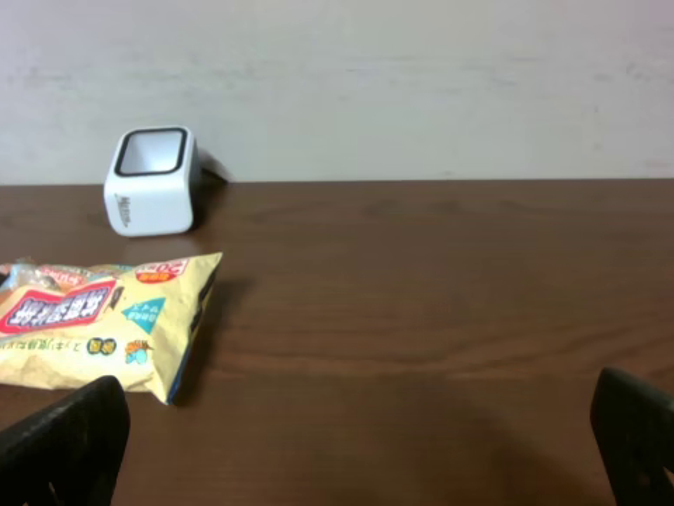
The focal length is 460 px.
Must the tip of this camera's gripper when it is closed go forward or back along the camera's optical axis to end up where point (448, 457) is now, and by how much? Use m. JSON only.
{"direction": "forward", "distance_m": 0.164}

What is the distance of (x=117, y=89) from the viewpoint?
56.6cm

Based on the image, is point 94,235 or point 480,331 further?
point 94,235

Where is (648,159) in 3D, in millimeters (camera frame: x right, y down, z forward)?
(402, -121, 570)

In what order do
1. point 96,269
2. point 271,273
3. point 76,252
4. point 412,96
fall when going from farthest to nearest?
1. point 412,96
2. point 76,252
3. point 271,273
4. point 96,269

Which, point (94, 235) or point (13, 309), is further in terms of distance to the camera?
point (94, 235)

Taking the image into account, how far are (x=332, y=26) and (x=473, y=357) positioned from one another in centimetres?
39.5

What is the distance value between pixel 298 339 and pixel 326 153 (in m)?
0.310

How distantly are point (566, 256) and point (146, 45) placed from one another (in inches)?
20.39

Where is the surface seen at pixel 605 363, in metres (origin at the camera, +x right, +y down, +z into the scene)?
(0.188, 0.077, 0.311)

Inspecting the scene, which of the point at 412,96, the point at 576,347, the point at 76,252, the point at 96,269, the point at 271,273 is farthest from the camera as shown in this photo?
the point at 412,96

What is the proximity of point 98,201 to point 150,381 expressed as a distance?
38.9 cm

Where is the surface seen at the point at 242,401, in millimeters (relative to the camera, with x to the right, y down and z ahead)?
(-63, 98, 305)

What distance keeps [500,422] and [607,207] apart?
0.353 m

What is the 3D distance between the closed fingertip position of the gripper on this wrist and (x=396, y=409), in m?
0.209

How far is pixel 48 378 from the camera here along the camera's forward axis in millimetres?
311

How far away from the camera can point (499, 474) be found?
0.249m

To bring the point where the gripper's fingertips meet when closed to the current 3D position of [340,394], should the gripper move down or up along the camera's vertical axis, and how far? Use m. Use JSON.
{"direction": "down", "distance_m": 0.060}

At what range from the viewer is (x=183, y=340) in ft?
1.038

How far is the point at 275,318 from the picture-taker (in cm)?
37.5

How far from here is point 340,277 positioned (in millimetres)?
419

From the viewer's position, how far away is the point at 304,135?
582 millimetres

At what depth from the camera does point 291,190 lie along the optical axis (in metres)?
0.595

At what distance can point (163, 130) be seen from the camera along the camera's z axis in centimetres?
53.8

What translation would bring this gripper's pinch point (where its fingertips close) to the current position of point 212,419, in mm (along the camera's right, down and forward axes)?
(-82, 72, 199)

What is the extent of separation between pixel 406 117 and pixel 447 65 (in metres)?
0.075

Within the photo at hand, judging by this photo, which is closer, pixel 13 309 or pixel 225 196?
pixel 13 309
